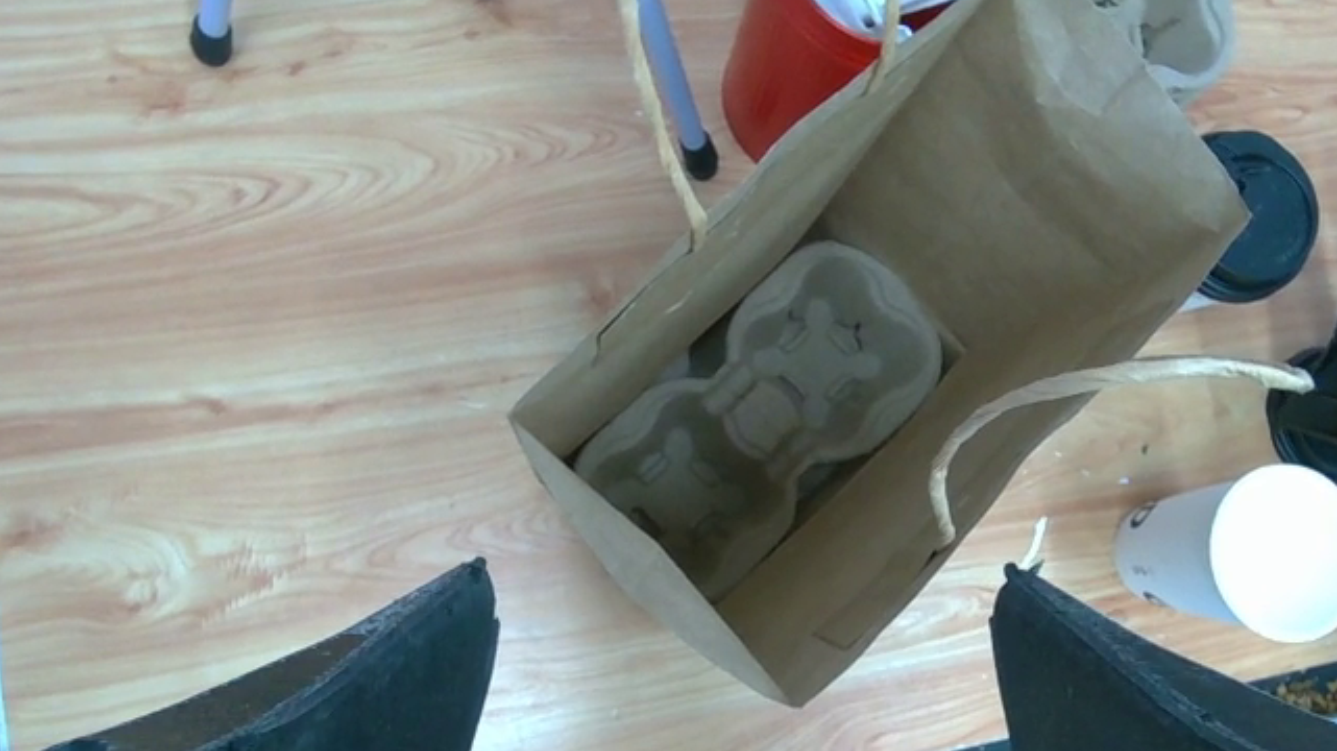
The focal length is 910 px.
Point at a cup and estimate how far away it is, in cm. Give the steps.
Position in the image: (1242, 551)
Edge pixels: (1222, 617), (1269, 466)
Apparent size = sqrt((1269 - 1222)^2 + (617 - 466)^2) = 158 px
Physical size ≈ 8.0 cm
Depth = focal length * physical size / apparent size = 910 * 8.0 / 158 = 46.1 cm
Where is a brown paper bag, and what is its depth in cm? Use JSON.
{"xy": [1004, 163], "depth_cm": 34.6}
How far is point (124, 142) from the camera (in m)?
0.474
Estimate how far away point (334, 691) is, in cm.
9.0
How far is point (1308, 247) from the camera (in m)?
0.458
